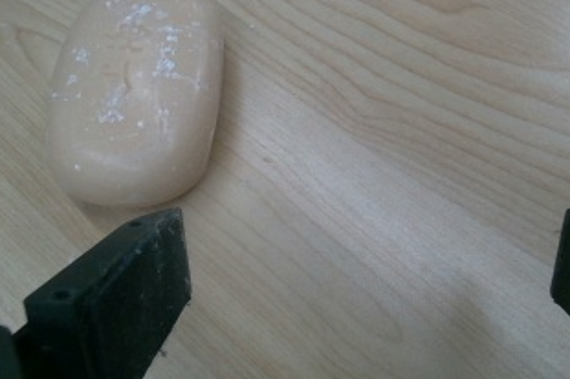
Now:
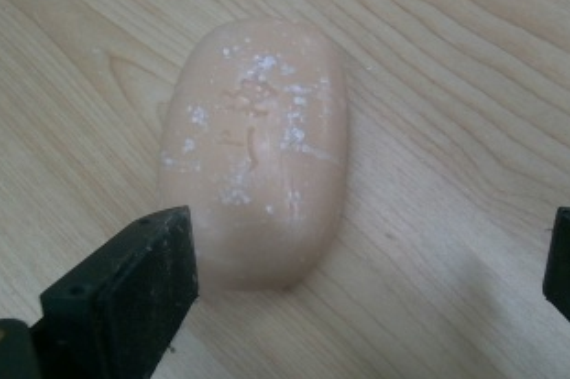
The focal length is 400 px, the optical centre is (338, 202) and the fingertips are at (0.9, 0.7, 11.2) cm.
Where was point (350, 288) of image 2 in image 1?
[230, 204]
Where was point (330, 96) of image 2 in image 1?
[201, 35]
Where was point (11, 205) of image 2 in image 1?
out of view
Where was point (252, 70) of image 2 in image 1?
[130, 16]
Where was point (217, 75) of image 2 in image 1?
[99, 22]
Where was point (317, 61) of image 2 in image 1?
[189, 8]
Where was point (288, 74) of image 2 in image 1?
[162, 18]
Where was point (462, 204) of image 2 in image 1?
[331, 128]
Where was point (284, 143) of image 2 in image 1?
[156, 72]
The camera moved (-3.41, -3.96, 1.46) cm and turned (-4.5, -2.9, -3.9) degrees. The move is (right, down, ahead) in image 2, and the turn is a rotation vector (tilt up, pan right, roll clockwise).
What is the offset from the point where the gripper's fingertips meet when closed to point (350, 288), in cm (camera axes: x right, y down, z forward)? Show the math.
In image 1: (230, 204)
Lens distortion: small
Without the rotation = (230, 204) rotated by (4.5, 2.9, 3.9) degrees = (252, 166)
Shift in y = 166 - 288 = -122 px
Pixels from centre = 166 - 202 = -36 px
Depth = (focal length * move down - pixels from centre * move ahead) / shift = (400 * (-3.96) - (-36) * 1.46) / (-122) = (-1584 - (-52.56)) / (-122) = -1531.44 / (-122) = 12.6 cm
Right of the camera = (x - centre x) * depth / focal length = (350 - 338) * 12.6 / 400 = 0.4 cm
Down from the camera = (y - centre y) * depth / focal length = (288 - 202) * 12.6 / 400 = 2.7 cm
Offset = (right, down, depth) - fingertips = (0.4, 2.7, 12.6) - (0.9, 0.7, 11.2) = (-0.5, 2.0, 1.4) cm
Would closing now pinch that exact spot? no
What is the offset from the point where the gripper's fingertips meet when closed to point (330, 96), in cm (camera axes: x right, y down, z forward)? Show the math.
In image 1: (201, 35)
Lens distortion: small
Without the rotation = (201, 35) rotated by (4.5, 2.9, 3.9) degrees = (231, -9)
Shift in y = -9 - 96 = -105 px
Pixels from centre = -9 - 202 = -211 px
Depth = (focal length * move down - pixels from centre * move ahead) / shift = (400 * (-3.96) - (-211) * 1.46) / (-105) = (-1584 - (-308.06)) / (-105) = -1275.94 / (-105) = 12.2 cm
Right of the camera = (x - centre x) * depth / focal length = (330 - 338) * 12.2 / 400 = -0.2 cm
Down from the camera = (y - centre y) * depth / focal length = (96 - 202) * 12.2 / 400 = -3.2 cm
Offset = (right, down, depth) - fingertips = (-0.2, -3.2, 12.2) - (0.9, 0.7, 11.2) = (-1.1, -3.9, 1.0) cm
Would closing now pinch that exact spot? no
